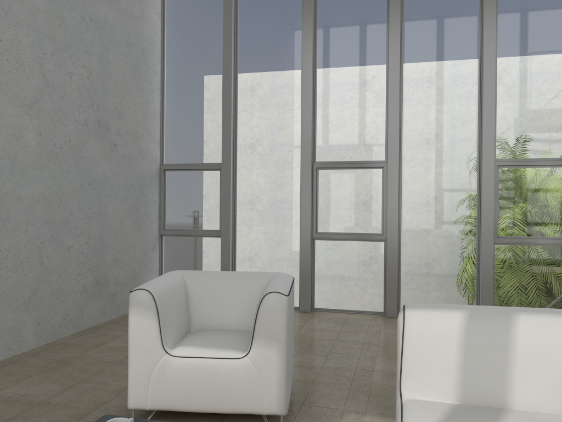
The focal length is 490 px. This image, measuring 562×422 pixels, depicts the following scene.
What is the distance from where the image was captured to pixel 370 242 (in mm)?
5187

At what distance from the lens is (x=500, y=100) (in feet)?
16.0

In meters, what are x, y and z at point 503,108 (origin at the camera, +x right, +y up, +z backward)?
(2.22, 1.02, -4.86)

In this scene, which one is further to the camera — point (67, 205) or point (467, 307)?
point (67, 205)

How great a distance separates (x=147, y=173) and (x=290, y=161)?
1603 mm

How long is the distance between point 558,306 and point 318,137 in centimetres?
294

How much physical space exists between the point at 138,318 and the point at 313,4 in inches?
161

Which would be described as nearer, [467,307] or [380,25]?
[467,307]

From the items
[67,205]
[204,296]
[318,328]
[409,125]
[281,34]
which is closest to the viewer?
[204,296]

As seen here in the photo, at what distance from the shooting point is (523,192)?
4.82 meters

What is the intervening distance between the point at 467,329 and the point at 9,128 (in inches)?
132

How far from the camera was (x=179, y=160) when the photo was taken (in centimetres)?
573

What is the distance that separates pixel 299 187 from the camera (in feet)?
17.6

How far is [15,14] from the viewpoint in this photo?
3.59 metres

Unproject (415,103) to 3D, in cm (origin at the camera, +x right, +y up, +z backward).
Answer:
(140, 112, -507)

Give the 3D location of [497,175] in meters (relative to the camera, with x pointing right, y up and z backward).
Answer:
(2.17, 0.36, -4.88)

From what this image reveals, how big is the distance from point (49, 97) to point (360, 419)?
132 inches

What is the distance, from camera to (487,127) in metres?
4.79

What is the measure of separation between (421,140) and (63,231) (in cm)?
355

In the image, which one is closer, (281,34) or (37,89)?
(37,89)

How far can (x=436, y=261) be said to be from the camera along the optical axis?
5.02 m

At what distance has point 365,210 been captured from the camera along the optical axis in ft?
17.1

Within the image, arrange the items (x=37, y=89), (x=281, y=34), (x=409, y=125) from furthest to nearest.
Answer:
1. (x=281, y=34)
2. (x=409, y=125)
3. (x=37, y=89)
